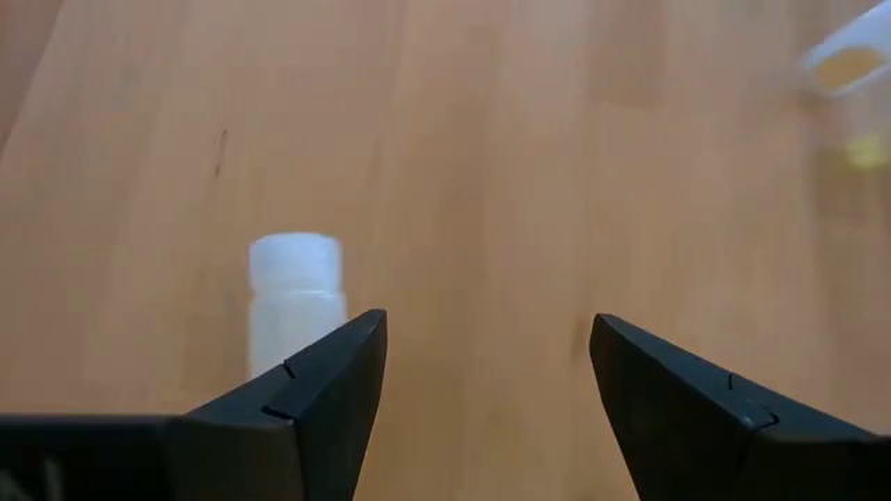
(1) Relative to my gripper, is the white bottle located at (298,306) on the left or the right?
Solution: Left.
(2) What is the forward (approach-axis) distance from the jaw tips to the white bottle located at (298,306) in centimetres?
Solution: 4.5 cm.
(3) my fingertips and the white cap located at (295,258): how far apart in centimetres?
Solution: 8.2 cm.
